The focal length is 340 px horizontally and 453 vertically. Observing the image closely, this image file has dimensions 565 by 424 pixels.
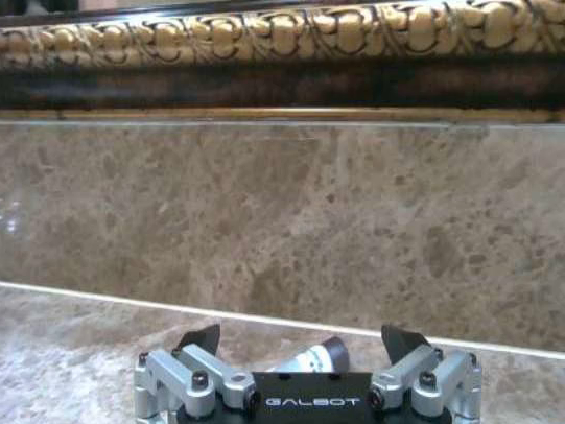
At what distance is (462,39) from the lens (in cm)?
18.9

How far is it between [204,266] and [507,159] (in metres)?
0.223

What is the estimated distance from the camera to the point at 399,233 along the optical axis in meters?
0.236

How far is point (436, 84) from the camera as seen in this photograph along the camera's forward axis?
20.4cm

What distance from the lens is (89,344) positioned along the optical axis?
26.9cm

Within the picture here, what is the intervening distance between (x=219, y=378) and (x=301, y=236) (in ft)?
0.436

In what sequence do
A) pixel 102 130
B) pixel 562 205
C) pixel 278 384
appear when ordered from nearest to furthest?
pixel 278 384
pixel 562 205
pixel 102 130

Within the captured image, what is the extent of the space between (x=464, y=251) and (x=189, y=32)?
211 millimetres

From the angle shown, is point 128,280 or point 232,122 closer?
point 232,122

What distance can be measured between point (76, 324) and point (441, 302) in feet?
0.967

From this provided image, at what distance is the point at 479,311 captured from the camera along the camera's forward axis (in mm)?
239

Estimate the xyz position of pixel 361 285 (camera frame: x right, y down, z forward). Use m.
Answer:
(0.059, 0.041, 0.253)

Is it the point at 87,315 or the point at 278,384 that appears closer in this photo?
the point at 278,384

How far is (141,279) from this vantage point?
0.978ft

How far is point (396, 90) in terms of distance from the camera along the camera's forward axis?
212mm

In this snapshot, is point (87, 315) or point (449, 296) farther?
point (87, 315)

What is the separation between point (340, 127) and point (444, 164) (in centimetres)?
6.9

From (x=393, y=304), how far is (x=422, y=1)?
0.152 m

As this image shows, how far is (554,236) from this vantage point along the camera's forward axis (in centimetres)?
21.5

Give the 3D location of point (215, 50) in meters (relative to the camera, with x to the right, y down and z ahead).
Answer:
(-0.042, -0.076, 0.216)

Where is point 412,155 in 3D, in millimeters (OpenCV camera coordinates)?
(84, -28, 221)

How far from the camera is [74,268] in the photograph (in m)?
0.312

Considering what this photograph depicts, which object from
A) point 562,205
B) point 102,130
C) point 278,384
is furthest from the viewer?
point 102,130
